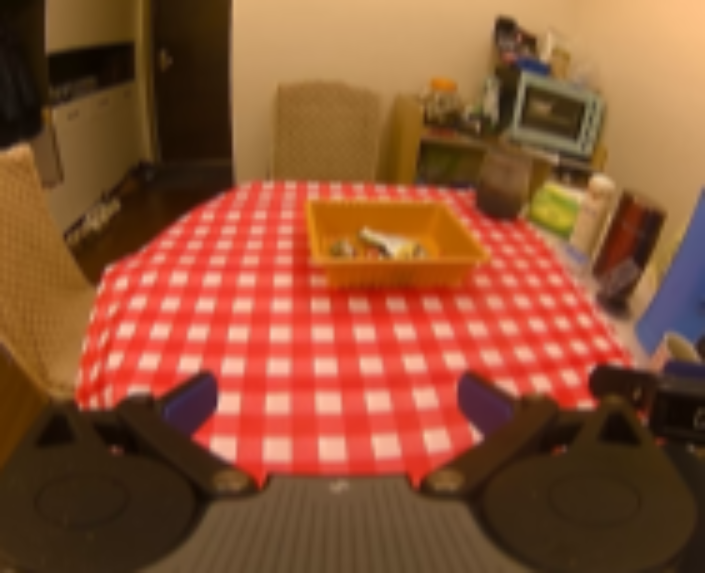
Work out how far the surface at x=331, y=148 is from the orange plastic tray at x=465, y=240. About 37.3 inches
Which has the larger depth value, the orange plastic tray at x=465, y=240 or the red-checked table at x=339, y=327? The orange plastic tray
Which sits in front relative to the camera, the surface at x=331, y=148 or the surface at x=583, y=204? The surface at x=583, y=204
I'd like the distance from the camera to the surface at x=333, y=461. About 13.1 inches
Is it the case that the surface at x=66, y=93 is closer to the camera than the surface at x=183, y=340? No
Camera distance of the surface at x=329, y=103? About 50.9 inches
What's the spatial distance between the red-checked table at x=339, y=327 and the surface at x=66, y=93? About 107.0 inches
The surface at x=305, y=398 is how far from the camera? About 15.4 inches
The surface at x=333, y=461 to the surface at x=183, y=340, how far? About 9.8 inches
